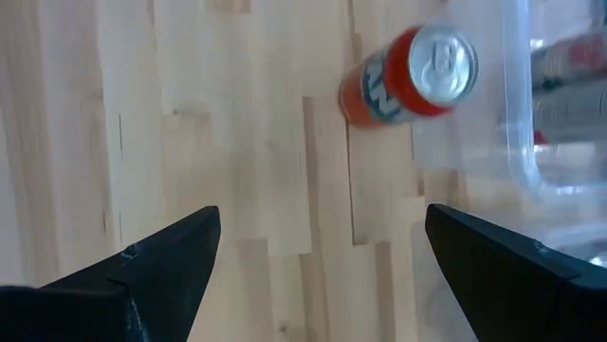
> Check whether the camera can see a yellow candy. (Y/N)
N
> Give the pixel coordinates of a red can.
413,76
